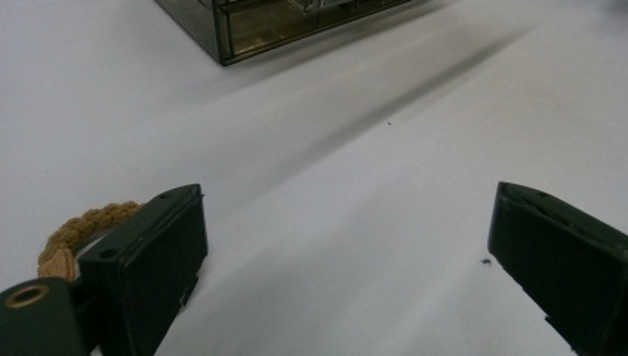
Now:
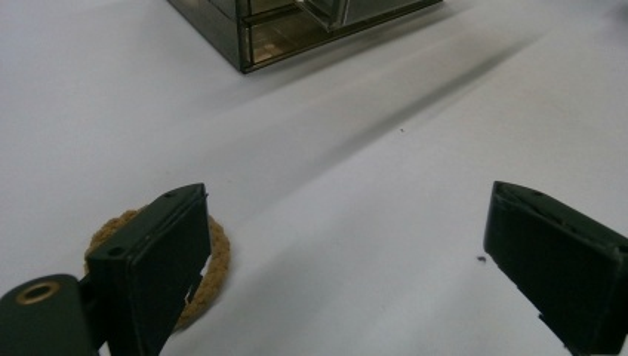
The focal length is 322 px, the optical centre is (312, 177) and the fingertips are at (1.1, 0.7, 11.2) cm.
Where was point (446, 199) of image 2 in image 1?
[437, 195]
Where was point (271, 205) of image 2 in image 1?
[250, 202]
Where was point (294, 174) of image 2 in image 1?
[274, 169]
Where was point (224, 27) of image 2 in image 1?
[201, 16]
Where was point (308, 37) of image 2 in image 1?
[293, 29]
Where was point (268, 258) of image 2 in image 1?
[247, 259]
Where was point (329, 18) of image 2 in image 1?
[306, 1]
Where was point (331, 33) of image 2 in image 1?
[317, 24]
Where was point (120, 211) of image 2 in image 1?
[82, 211]
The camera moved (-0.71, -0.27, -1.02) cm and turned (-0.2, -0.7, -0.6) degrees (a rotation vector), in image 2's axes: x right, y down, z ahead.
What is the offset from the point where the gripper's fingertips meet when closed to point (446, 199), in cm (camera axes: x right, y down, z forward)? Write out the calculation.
Same point in image 1: (437, 195)
Lens distortion: small
Corrected for the turn = (437, 195) rotated by (0.2, 0.7, 0.6) degrees = (441, 195)
Shift in x = 441 - 446 = -5 px, too small to triangulate
Depth by eye: about 17.1 cm
Right of the camera = (x - centre x) * depth / focal length = (446 - 312) * 17.1 / 322 = 7.1 cm
Down from the camera = (y - centre y) * depth / focal length = (199 - 177) * 17.1 / 322 = 1.2 cm
From the fingertips = (right, down, depth) - fingertips = (7.1, 1.2, 17.1) - (1.1, 0.7, 11.2) = (6.0, 0.5, 5.9) cm
Is that point where the fingertips would close? no
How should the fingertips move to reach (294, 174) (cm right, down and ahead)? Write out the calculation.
Same point in image 1: (274, 169)
Lens distortion: small
Corrected for the turn = (274, 169) rotated by (0.2, 0.7, 0.6) degrees = (278, 168)
Shift in x = 278 - 294 = -16 px
Pixels from centre = 278 - 312 = -34 px
Depth = (focal length * move right - pixels from centre * move ahead) / shift = (322 * (-0.71) - (-34) * (-1.02)) / (-16) = (-228.62 - 34.68) / (-16) = -263.3 / (-16) = 16.5 cm
Right of the camera = (x - centre x) * depth / focal length = (294 - 312) * 16.5 / 322 = -0.9 cm
Down from the camera = (y - centre y) * depth / focal length = (174 - 177) * 16.5 / 322 = -0.2 cm
From the fingertips = (right, down, depth) - fingertips = (-0.9, -0.2, 16.5) - (1.1, 0.7, 11.2) = (-2.0, -0.9, 5.3) cm
Is that point where the fingertips would close? no
